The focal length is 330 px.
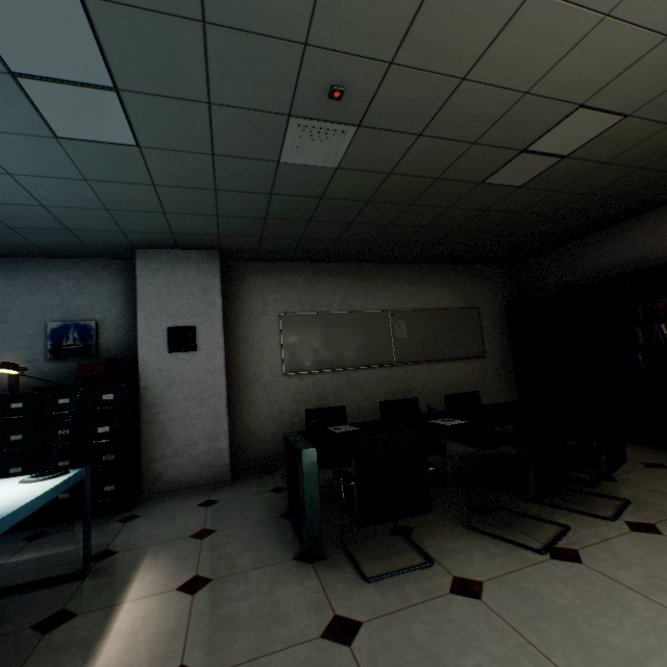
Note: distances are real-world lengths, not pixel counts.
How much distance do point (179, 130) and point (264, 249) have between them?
7.50 ft

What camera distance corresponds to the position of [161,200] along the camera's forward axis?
3123 millimetres

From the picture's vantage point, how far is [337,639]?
1.61 m

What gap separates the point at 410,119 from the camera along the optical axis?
2.36 meters

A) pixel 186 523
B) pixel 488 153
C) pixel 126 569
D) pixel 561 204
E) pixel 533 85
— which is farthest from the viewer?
pixel 561 204

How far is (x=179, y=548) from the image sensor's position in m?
2.63

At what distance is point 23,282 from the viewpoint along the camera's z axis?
4.09m

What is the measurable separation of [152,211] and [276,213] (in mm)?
1212

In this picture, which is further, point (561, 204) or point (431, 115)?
point (561, 204)

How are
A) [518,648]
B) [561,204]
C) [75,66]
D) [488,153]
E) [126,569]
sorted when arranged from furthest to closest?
[561,204], [488,153], [126,569], [75,66], [518,648]

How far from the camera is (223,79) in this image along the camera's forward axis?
75.7 inches

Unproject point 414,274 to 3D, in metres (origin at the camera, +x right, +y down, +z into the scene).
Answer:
(1.40, -1.02, 5.77)

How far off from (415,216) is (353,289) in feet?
5.67

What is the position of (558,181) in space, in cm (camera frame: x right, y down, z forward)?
(230, -156, 342)

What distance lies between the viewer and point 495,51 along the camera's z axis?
1.90 meters

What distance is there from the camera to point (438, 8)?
1.64 metres

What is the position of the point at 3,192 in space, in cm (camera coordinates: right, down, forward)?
(-276, -118, 279)

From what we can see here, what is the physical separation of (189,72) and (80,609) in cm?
320

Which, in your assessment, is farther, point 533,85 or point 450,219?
point 450,219

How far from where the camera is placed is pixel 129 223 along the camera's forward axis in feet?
11.5

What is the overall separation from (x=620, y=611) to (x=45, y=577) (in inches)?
140

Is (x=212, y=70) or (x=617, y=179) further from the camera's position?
(x=617, y=179)

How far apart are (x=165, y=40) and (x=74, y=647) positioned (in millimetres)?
3117
